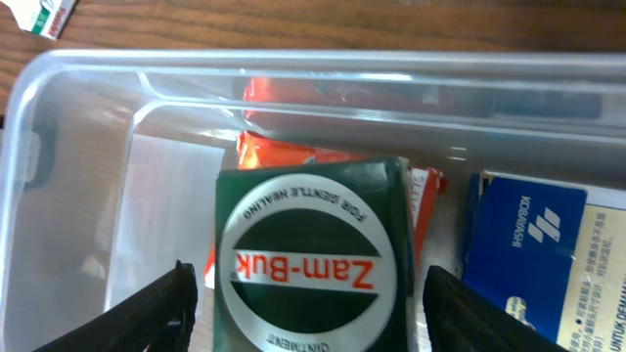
* **distance from camera to pixel (x=93, y=41):** 224 mm
* **depth to pixel (x=581, y=306):** 98 mm
* **which nearer pixel (x=39, y=53) vs pixel (x=390, y=309):** pixel (x=390, y=309)
* **pixel (x=464, y=319) distance from lens:** 72 mm
* **pixel (x=390, y=309) ↔ pixel (x=93, y=41) distance:** 260 mm
* **dist pixel (x=169, y=127) to pixel (x=464, y=319):** 187 mm
* **nearer to lens (pixel (x=169, y=127) / pixel (x=463, y=291)):** pixel (x=463, y=291)
